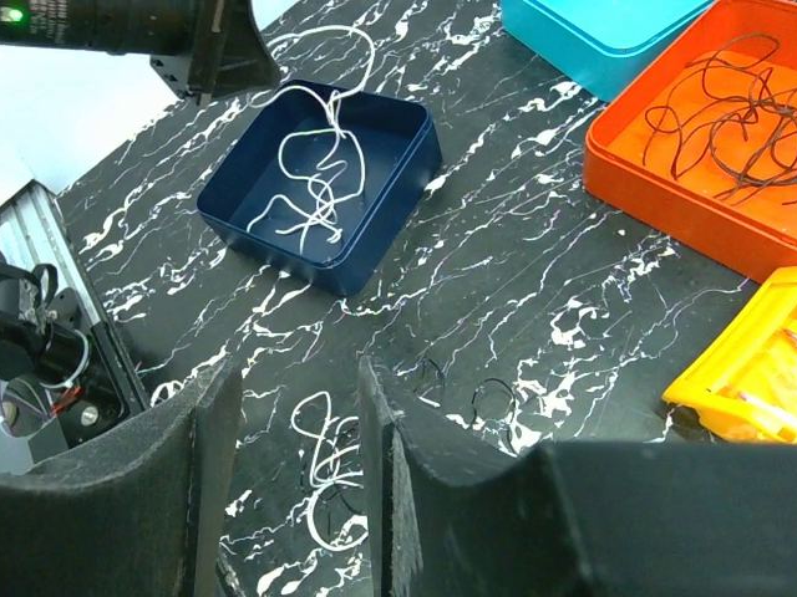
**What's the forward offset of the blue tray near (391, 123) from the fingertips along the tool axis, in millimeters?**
405

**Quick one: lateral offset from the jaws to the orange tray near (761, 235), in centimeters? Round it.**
right: 29

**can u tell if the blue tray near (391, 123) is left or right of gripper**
right

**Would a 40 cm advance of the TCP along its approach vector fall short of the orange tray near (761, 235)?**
no

